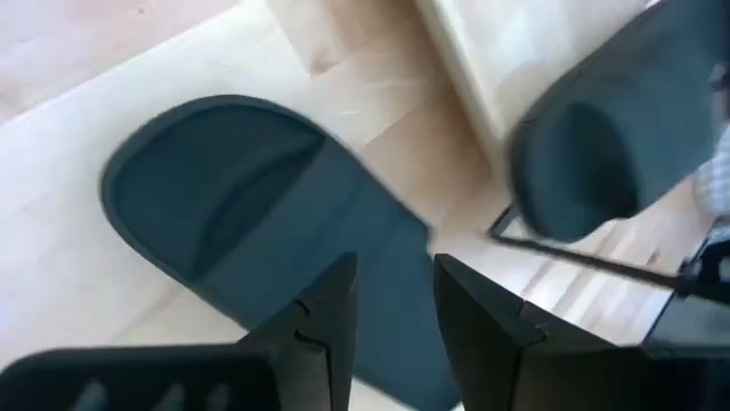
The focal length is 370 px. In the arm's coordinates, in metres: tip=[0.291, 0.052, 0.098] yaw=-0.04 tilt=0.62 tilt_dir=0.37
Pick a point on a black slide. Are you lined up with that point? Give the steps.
Black slide: at (242, 199)
Spot straight below the gripper: (296, 233)
Offset right in the picture: about -0.023 m
Offset up in the picture: about 0.017 m
Picture right, in the arm's axes = (cos(yaw), sin(yaw)) = (cos(-0.04), sin(-0.04)) = (0.999, -0.040)
Picture up, in the arm's axes = (-sin(yaw), cos(yaw)) = (0.040, 0.999)
Move = offset right * picture right + offset up * picture up = -0.023 * (0.999, -0.040) + 0.017 * (0.040, 0.999) = (-0.022, 0.018) m
Goal = tip + move = (0.291, 0.052) + (-0.022, 0.018) = (0.269, 0.070) m
Length of the move = sqrt((-0.022)^2 + 0.018^2) = 0.028 m
Lined up (within 0.02 m)? 0.028 >= 0.02, so no
